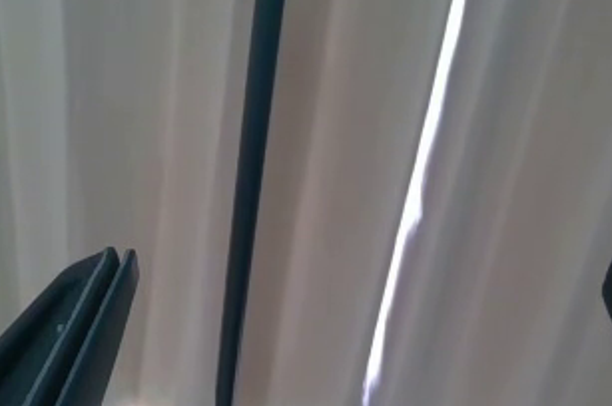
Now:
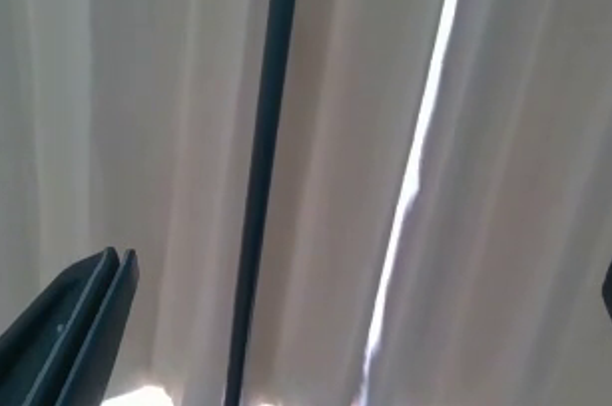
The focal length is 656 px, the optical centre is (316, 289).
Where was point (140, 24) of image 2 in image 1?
[117, 33]
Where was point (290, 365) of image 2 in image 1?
[284, 394]
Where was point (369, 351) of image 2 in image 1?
[369, 381]
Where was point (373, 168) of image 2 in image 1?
[373, 187]
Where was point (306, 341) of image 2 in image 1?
[300, 369]
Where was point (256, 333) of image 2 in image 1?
[247, 361]
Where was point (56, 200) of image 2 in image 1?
[31, 221]
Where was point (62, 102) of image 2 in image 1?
[34, 117]
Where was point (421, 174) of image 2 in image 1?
[425, 194]
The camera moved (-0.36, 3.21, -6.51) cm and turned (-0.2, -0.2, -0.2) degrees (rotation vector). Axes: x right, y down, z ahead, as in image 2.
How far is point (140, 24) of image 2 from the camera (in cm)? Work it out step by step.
Same point in image 1: (117, 33)
Lens distortion: small
With the camera's turn undone = (117, 33) rotated by (0.2, 0.2, 0.2) degrees = (120, 30)
Disparity in x = 120 - 140 = -20 px
Pixels from centre = 120 - 316 = -196 px
Depth = (focal length * move right - pixels from centre * move ahead) / disparity = (656 * (-0.36) - (-196) * (-6.51)) / (-20) = (-236.16 - 1275.96) / (-20) = -1512.12 / (-20) = 75.6 cm
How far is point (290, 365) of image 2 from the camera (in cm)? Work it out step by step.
Same point in image 1: (284, 394)
Lens distortion: small
With the camera's turn undone = (284, 394) rotated by (0.2, 0.2, 0.2) degrees = (286, 392)
Disparity in y = 392 - 365 = 27 px
Pixels from centre = 392 - 289 = 103 px
Depth = (focal length * move down - pixels from centre * move ahead) / disparity = (656 * 3.21 - 103 * (-6.51)) / 27 = (2105.76 - (-670.53)) / 27 = 2776.29 / 27 = 102.8 cm
